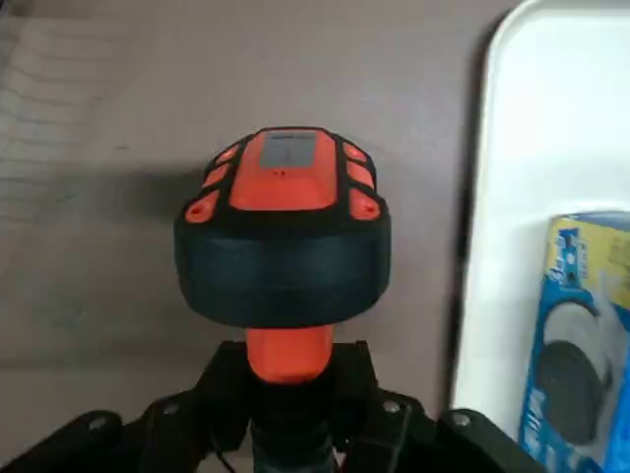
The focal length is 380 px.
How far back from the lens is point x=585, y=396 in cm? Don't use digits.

eighteen centimetres

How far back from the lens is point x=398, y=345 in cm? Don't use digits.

twenty-three centimetres

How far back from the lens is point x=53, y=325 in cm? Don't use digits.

twenty-three centimetres

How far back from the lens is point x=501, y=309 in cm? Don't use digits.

twenty-two centimetres

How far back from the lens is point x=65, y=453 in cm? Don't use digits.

eight centimetres

